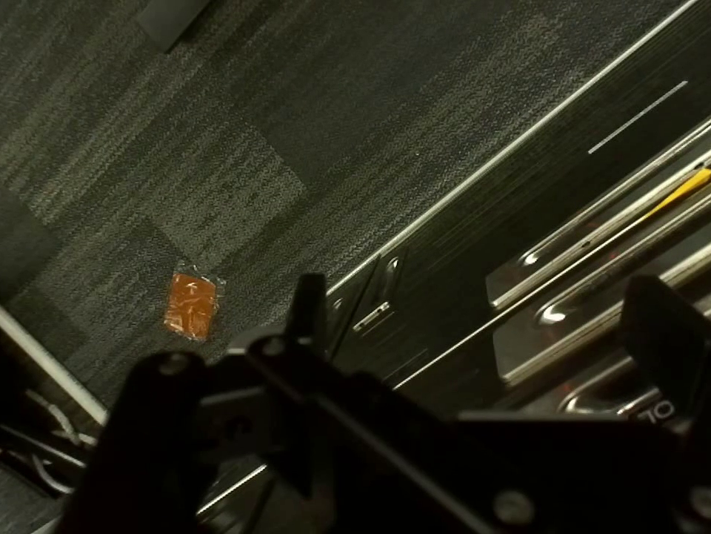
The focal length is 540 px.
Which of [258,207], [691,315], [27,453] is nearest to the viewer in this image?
[691,315]

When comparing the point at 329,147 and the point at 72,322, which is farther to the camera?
the point at 72,322

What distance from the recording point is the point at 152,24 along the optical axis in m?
1.009

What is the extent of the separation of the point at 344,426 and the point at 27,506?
5.853 feet

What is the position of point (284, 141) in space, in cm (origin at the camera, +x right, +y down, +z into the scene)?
(-13.8, -24.6, 107.2)

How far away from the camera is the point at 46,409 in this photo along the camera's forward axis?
4.581 feet

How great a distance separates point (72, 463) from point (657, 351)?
1.560 metres

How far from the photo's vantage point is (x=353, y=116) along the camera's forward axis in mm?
1034

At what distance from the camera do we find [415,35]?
38.20 inches

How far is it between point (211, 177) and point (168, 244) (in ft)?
0.609

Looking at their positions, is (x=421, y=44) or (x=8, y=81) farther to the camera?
(x=8, y=81)

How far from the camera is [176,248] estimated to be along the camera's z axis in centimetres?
118.9

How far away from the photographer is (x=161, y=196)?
115.5cm

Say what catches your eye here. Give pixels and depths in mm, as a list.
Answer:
- floor (233,200): 1130 mm

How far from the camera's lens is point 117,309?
126.7 cm

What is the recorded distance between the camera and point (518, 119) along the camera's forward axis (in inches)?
38.53

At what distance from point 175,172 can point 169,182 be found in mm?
27

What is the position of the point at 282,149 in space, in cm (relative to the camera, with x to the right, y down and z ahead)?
(-14.3, -23.1, 107.8)
